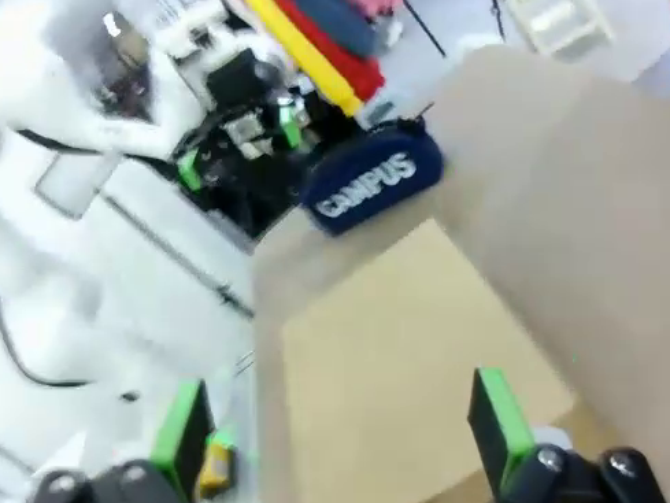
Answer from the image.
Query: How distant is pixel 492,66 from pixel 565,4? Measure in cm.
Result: 194.9 cm.
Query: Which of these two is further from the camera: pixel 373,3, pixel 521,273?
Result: Pixel 373,3.
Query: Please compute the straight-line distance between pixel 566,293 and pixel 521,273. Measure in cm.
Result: 5.8 cm.
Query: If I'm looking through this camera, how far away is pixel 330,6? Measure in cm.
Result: 164.2 cm.
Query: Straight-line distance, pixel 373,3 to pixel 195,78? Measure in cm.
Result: 151.9 cm.
